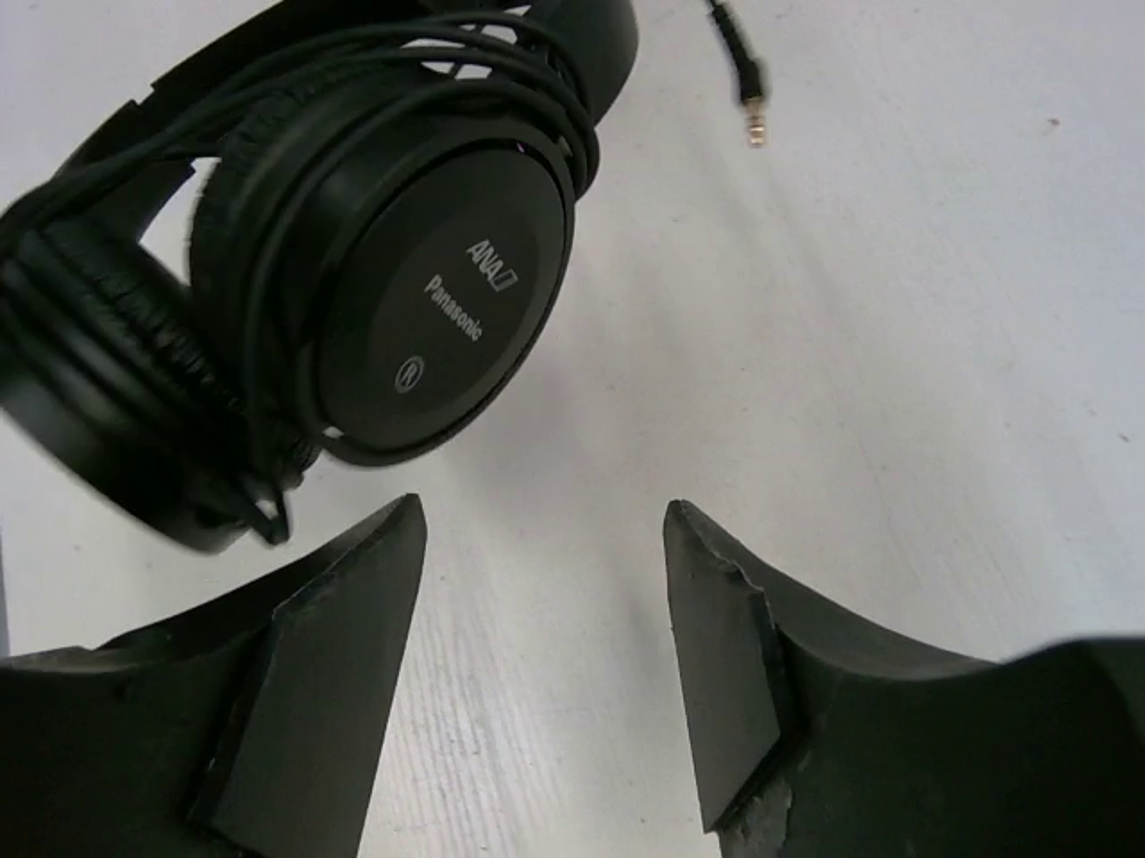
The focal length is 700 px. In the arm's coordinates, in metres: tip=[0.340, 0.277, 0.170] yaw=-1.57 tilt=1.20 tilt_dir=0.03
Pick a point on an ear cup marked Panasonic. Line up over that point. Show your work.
Ear cup marked Panasonic: at (439, 295)
Going straight down, the gripper lands at: (585, 590)
Offset right in the picture ≈ -0.015 m
Offset up in the picture ≈ 0.032 m
Picture right, in the arm's axes = (cos(yaw), sin(yaw)) = (cos(-1.57), sin(-1.57)) = (0.001, -1.000)
Picture up, in the arm's axes = (-sin(yaw), cos(yaw)) = (1.000, 0.001)
Move = offset right × picture right + offset up × picture up = -0.015 × (0.001, -1.000) + 0.032 × (1.000, 0.001) = (0.032, 0.015) m
Target = tip + move = (0.340, 0.277) + (0.032, 0.015) = (0.372, 0.292) m
Length of the move = √(0.032² + 0.015²) = 0.035 m
Lined up before the move (within 0.02 m)? 0.035 ≥ 0.02, so no
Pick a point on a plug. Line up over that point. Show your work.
Plug: at (752, 99)
Going straight down, the gripper lands at: (585, 590)
Offset right in the picture ≈ 0.081 m
Offset up in the picture ≈ 0.230 m
Picture right, in the arm's axes = (cos(yaw), sin(yaw)) = (cos(-1.57), sin(-1.57)) = (0.001, -1.000)
Picture up, in the arm's axes = (-sin(yaw), cos(yaw)) = (1.000, 0.001)
Move = offset right × picture right + offset up × picture up = 0.081 × (0.001, -1.000) + 0.230 × (1.000, 0.001) = (0.230, -0.081) m
Target = tip + move = (0.340, 0.277) + (0.230, -0.081) = (0.570, 0.196) m
Length of the move = √(0.230² + (-0.081)²) = 0.244 m
Lined up before the move (within 0.02 m)? 0.244 ≥ 0.02, so no
